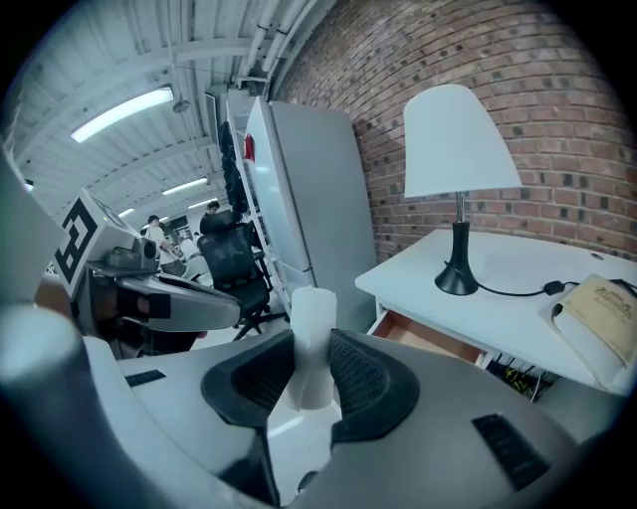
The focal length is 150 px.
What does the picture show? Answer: A gripper holds a white cylinder in a room with a brick wall, a white table with a lamp on it, an office chair and a tall pale cabinet or fridge.
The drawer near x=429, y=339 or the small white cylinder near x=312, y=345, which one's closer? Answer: the small white cylinder
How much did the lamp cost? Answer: I can't tell the lamp's price from the photo.
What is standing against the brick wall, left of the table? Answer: It's a tall, pale cabinet or fridge.
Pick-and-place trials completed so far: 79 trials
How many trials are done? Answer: 79 trials.
